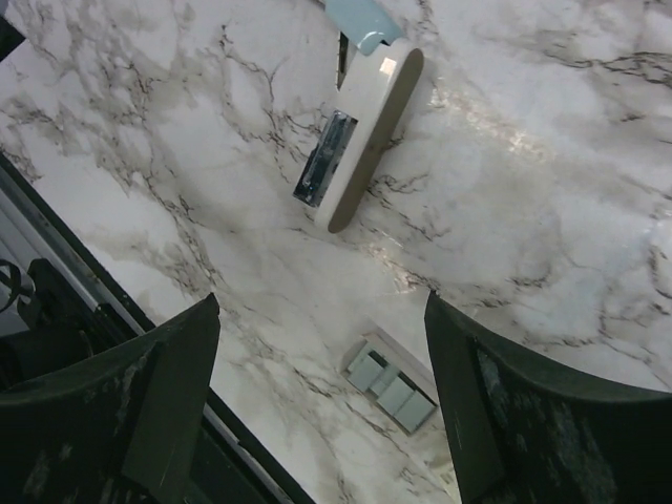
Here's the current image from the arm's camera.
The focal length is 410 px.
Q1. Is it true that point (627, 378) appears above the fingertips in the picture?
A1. no

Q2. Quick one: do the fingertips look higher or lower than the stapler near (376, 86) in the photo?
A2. lower

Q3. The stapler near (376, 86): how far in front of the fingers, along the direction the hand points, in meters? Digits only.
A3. 0.109

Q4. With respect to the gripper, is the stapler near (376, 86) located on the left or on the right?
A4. right

